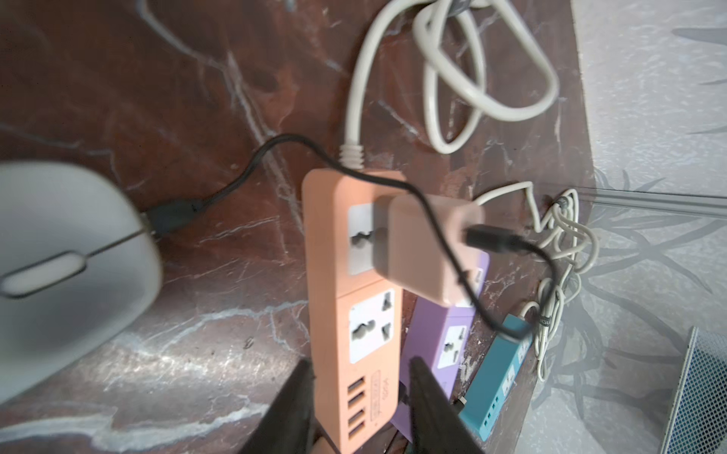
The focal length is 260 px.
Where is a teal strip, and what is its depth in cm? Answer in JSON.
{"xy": [496, 385], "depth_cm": 33.3}
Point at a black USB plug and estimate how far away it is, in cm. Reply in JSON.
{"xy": [492, 238], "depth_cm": 9.3}
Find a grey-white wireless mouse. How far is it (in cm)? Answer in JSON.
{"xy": [67, 267], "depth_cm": 7.0}
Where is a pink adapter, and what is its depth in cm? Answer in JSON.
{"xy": [429, 248], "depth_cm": 10.6}
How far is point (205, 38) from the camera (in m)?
0.098
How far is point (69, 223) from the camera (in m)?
0.069
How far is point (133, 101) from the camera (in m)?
0.089
